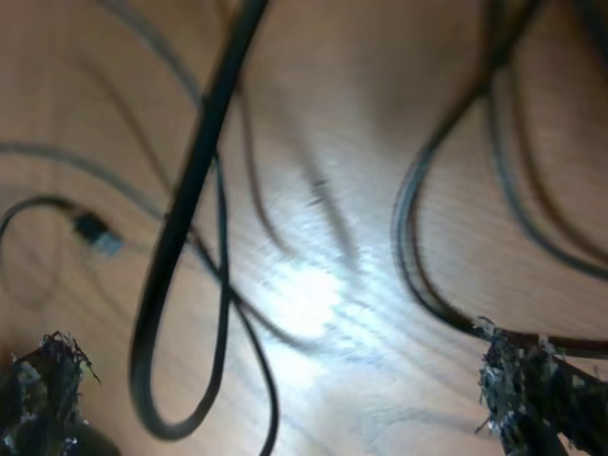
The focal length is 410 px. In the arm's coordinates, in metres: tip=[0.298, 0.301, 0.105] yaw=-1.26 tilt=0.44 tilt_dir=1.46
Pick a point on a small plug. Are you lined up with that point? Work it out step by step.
Small plug: at (93, 229)
Where the gripper would land: (365, 245)
Gap right in the picture ≈ -0.174 m
Gap up in the picture ≈ -0.012 m, after correcting for the viewing angle (in raw pixels, the point is above the landing spot)
Picture right, in the arm's axes = (cos(yaw), sin(yaw)) = (cos(-1.26), sin(-1.26)) = (0.306, -0.952)
Picture up, in the arm's axes = (-sin(yaw), cos(yaw)) = (0.952, 0.306)
Move = gap right × picture right + gap up × picture up = -0.174 × (0.306, -0.952) + (-0.012) × (0.952, 0.306) = (-0.065, 0.162) m
Goal = tip + move = (0.298, 0.301) + (-0.065, 0.162) = (0.233, 0.463) m
Length of the move = √((-0.065)² + 0.162²) = 0.175 m
Lined up (within 0.02 m)? 0.175 ≥ 0.02, so no
